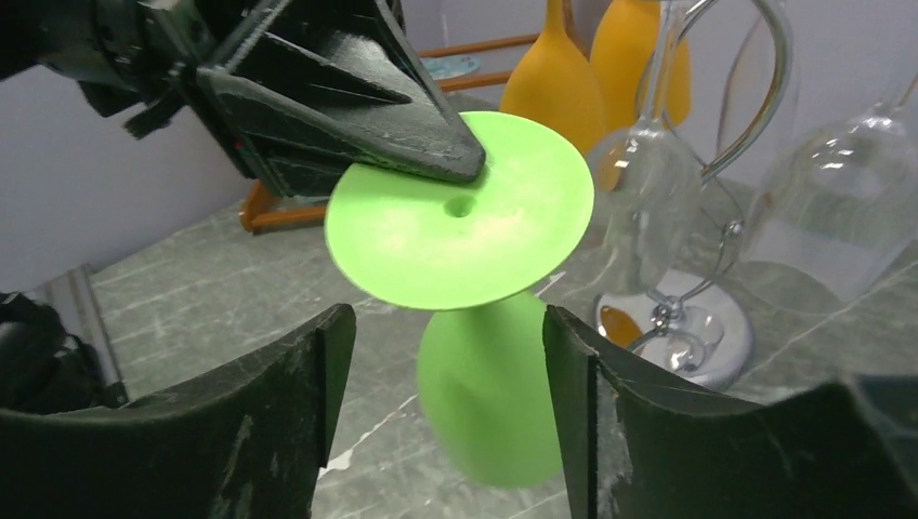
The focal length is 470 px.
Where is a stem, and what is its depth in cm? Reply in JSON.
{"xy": [673, 22], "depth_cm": 19.1}
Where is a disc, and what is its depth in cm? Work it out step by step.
Position in the image: (444, 245)
Edge pixels: (342, 272), (584, 160)
Apparent span = √((584 − 342)² + (272 − 160)²) = 267 px
Physical span ≈ 7.4 cm
Depth = focal length × physical span ÷ apparent span = 470 × 7.4 ÷ 267 = 13.0 cm
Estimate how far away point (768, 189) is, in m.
0.242
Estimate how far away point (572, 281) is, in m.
0.518
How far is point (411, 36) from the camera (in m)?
0.871
